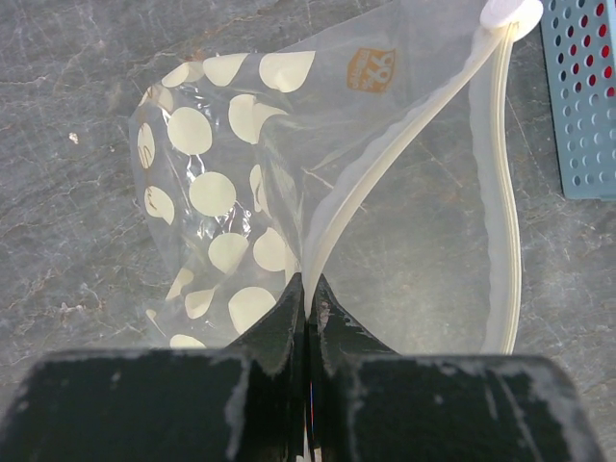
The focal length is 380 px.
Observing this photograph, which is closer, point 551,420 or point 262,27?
point 551,420

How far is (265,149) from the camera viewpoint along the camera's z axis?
1.026ft

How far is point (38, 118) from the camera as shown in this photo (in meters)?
0.321

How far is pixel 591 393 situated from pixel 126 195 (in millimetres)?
460

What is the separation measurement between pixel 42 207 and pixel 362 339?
0.347 metres

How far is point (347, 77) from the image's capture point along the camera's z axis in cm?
32.7

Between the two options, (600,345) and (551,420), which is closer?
(551,420)

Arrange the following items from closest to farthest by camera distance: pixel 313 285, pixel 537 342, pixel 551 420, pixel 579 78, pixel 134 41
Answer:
pixel 551 420 < pixel 313 285 < pixel 579 78 < pixel 134 41 < pixel 537 342

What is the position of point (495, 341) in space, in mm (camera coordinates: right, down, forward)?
(166, 101, 341)

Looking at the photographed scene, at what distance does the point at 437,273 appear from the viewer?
0.337 meters

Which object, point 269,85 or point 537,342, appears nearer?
point 269,85

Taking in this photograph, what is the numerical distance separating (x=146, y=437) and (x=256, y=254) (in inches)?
11.23

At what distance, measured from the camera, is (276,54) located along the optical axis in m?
0.324

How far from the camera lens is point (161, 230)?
0.323 m

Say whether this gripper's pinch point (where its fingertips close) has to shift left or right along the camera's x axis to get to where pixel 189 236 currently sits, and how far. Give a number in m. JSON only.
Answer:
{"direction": "left", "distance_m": 0.103}

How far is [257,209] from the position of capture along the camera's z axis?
31.1cm

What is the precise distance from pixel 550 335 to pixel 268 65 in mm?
351

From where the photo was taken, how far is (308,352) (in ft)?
0.302

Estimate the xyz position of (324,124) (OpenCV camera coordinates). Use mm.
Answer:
(9, -90, 321)

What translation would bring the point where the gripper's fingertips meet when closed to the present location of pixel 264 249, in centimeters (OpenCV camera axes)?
(-3.9, -0.3, 16.2)

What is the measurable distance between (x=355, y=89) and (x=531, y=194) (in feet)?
0.607

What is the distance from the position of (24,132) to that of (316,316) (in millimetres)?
351

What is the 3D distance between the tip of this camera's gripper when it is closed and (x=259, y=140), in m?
0.194

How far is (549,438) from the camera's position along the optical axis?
2.9cm

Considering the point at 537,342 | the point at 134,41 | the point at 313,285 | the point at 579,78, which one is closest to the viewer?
the point at 313,285

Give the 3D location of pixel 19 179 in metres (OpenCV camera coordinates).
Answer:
(-0.256, -0.044, 0.323)

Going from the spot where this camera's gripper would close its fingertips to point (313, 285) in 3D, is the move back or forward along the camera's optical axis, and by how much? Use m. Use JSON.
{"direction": "back", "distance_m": 0.021}
